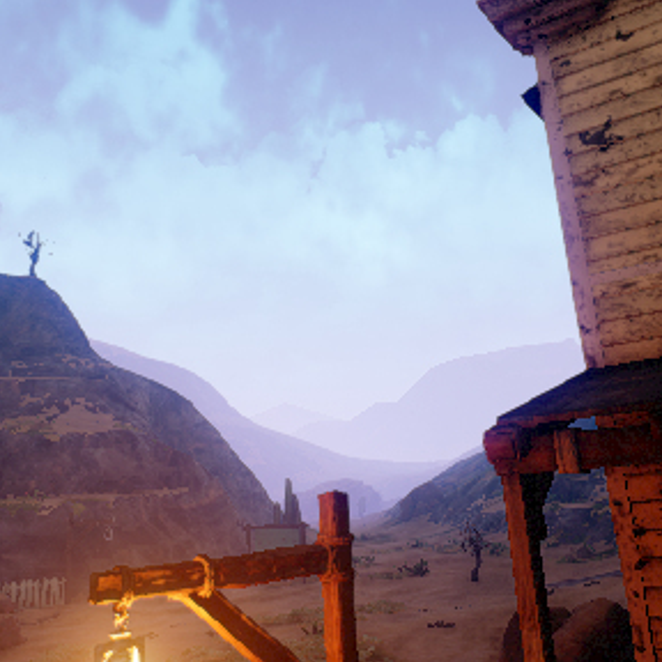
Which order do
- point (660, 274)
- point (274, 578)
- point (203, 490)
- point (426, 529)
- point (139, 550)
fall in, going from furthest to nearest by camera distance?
point (426, 529)
point (203, 490)
point (139, 550)
point (660, 274)
point (274, 578)

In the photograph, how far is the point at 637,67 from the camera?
653 cm

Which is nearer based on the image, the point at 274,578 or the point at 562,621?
the point at 274,578

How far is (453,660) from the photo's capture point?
16.0 metres

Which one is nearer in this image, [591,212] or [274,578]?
[274,578]

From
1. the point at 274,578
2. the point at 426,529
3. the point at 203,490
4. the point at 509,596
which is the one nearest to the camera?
the point at 274,578

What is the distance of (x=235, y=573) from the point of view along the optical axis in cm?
461

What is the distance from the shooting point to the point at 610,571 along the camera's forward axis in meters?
24.2

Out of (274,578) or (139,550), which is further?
(139,550)

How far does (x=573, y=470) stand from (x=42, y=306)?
58327 millimetres

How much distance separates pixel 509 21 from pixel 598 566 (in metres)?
23.5

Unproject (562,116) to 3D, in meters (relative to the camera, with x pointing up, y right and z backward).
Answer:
(2.14, 2.29, -6.93)

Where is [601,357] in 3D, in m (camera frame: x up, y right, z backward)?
(-0.20, 2.38, -6.45)

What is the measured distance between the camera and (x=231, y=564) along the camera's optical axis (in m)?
4.60

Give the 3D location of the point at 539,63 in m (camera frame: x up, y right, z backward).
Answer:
(2.75, 2.13, -7.11)

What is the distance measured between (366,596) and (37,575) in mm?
12812

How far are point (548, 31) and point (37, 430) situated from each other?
36.6 meters

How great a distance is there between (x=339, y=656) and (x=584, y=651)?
6034mm

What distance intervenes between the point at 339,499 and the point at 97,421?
38.6 m

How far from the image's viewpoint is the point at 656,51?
6.45 meters

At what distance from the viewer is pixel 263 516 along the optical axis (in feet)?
185

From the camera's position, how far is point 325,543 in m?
4.99

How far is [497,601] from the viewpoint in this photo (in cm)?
2230
